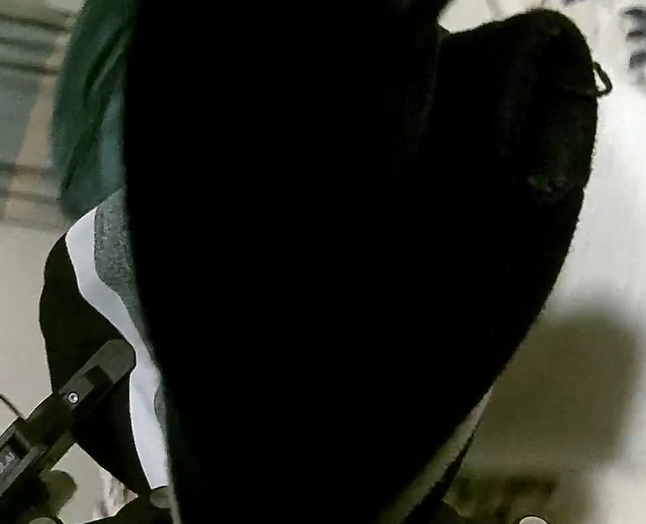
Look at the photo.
please estimate depth for the spot at pixel (630, 434)
Report lengths in centimeters. No need to be exact. Leave out the unit. Answer: 14
Please determine whether the spot at pixel (573, 274) is closer to the camera than the spot at pixel (26, 322). Reply YES or NO. Answer: YES
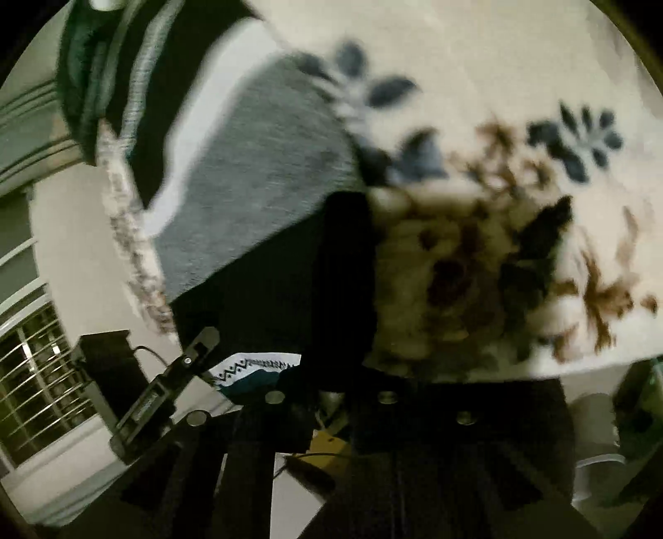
please estimate depth for the spot at pixel (481, 187)
Report lengths in centimeters. No need to be exact. Leave out the unit. Answer: 7
Please determine whether the spot at pixel (219, 127) is closer to the camera than the spot at pixel (305, 137). Reply YES or NO. Answer: NO
